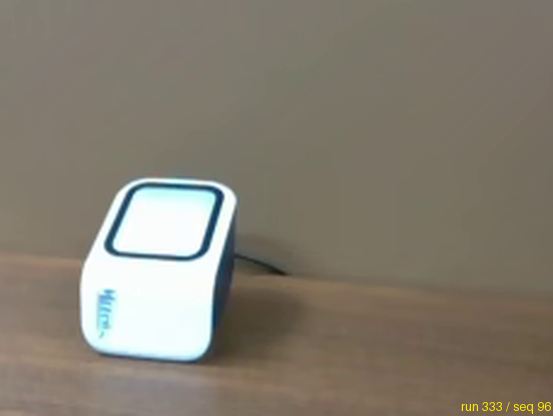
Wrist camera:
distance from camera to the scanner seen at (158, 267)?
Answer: approximately 50.1 centimeters
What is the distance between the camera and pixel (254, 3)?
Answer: approximately 58.3 centimeters
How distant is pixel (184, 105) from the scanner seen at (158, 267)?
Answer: approximately 16.3 centimeters
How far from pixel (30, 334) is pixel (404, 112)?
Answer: approximately 31.3 centimeters
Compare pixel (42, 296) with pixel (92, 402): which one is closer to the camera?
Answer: pixel (92, 402)
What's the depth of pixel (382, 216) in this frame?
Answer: approximately 61.6 centimeters
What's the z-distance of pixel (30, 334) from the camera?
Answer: approximately 53.8 centimeters
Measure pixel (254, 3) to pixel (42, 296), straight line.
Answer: approximately 27.1 centimeters
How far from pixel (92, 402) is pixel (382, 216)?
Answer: approximately 27.2 centimeters
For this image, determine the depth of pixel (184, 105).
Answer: approximately 61.5 centimeters
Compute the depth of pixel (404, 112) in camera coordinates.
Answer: approximately 58.8 centimeters
